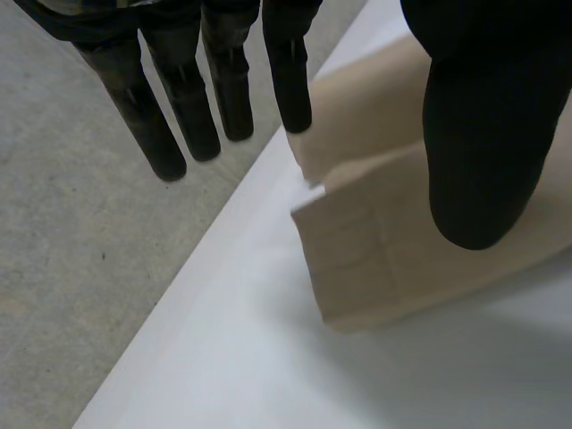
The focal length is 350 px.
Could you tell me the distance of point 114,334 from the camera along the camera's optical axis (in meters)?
0.489

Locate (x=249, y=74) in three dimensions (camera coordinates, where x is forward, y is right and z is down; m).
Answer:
(0.598, -0.063, -0.244)

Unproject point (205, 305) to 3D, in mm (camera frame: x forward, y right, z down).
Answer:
(349, -81, 87)

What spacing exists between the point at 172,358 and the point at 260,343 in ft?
0.471

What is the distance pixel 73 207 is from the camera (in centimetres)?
47.0

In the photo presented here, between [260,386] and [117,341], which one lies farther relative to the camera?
[117,341]

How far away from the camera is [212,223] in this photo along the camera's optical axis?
558mm

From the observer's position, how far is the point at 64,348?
461 millimetres

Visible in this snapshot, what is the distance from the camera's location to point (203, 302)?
14.05 inches

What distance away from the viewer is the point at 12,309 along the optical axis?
0.436 m

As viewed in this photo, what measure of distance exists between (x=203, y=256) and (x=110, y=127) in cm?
22.7

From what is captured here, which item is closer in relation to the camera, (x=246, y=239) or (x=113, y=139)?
(x=246, y=239)

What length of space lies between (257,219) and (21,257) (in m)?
0.315

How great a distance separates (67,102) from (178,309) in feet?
1.043

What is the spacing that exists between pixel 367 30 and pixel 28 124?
1.649 ft

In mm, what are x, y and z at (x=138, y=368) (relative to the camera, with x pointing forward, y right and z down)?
(391, -166, 170)

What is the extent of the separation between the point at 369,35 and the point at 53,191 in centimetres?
49.4

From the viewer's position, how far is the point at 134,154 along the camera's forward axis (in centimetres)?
50.7

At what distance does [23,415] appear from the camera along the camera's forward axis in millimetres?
439

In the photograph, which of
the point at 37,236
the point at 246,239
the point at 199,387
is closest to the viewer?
the point at 199,387

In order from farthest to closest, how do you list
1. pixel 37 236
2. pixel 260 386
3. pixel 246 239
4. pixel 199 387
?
1. pixel 37 236
2. pixel 246 239
3. pixel 199 387
4. pixel 260 386

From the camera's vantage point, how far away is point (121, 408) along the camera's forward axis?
1.157 ft

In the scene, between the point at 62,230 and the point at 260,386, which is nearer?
the point at 260,386
